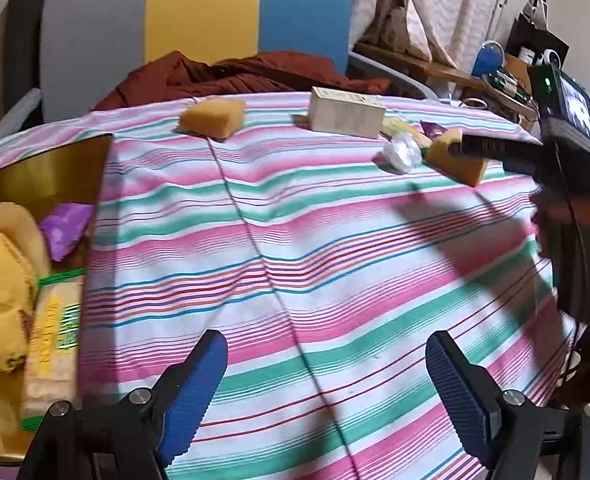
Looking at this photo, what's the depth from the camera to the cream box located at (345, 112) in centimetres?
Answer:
About 37.9 centimeters.
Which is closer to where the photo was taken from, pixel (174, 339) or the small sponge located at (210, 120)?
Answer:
Pixel (174, 339).
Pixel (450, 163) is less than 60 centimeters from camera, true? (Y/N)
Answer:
Y.
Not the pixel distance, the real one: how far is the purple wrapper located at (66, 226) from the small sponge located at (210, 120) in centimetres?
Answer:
About 20.7 centimeters.
